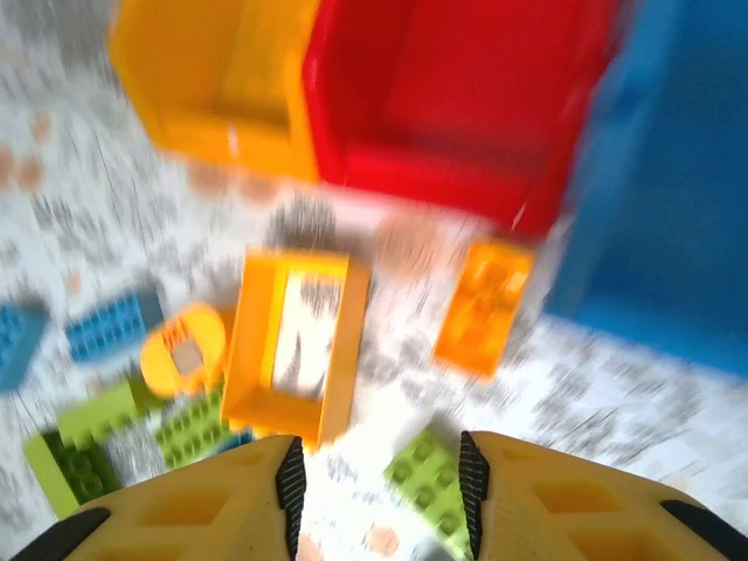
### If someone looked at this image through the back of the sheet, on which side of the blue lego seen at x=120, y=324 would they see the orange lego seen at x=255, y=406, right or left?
left

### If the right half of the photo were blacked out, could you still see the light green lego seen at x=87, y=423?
yes

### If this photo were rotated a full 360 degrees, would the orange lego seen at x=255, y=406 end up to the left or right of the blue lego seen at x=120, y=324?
right

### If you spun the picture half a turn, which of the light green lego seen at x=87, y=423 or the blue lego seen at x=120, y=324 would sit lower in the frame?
the blue lego

